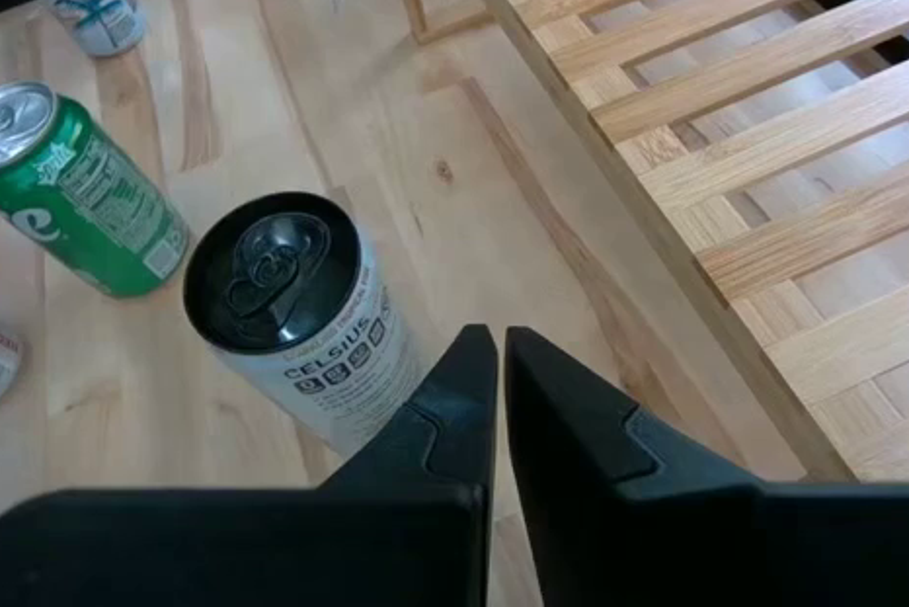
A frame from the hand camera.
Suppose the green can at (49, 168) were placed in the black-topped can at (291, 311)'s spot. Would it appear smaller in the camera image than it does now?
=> no
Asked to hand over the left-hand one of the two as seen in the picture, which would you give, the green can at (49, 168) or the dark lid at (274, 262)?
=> the green can
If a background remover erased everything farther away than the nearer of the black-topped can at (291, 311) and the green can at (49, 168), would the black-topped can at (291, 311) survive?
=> yes
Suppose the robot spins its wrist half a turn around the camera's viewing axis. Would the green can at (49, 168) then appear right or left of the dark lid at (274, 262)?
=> right
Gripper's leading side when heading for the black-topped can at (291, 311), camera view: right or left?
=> left
